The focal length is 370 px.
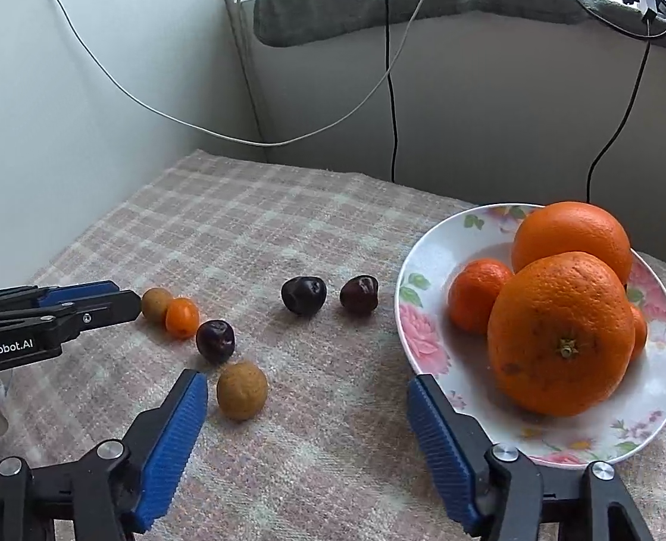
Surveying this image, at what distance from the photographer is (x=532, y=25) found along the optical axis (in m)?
0.261

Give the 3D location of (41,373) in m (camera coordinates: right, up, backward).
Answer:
(-0.222, -0.078, -0.208)

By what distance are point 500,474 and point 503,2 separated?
391 mm

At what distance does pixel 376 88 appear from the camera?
360mm

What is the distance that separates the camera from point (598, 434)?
12.1cm

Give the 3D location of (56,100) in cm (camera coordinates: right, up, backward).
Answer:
(-29.1, 18.8, -27.9)

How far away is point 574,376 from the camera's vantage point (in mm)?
117

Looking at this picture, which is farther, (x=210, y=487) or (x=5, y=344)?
(x=210, y=487)

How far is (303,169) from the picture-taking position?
0.368 m

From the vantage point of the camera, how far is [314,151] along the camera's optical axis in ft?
1.703

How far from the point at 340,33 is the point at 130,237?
1.105ft

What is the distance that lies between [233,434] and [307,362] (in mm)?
59

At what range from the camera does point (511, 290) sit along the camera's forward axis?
143 mm

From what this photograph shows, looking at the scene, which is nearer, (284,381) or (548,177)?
(284,381)

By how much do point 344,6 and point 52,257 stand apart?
447 mm

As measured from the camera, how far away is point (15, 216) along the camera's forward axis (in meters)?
0.275

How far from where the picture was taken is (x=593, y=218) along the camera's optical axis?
0.523 ft

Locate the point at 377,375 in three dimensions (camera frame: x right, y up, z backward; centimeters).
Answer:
(2.5, -5.6, -19.2)

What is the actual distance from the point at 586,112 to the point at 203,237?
397 millimetres

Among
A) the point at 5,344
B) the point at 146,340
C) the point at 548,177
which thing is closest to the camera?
the point at 5,344

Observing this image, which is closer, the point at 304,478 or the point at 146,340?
the point at 304,478

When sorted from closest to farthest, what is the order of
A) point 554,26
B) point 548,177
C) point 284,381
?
1. point 284,381
2. point 554,26
3. point 548,177

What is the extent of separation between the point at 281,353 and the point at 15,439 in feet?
0.686
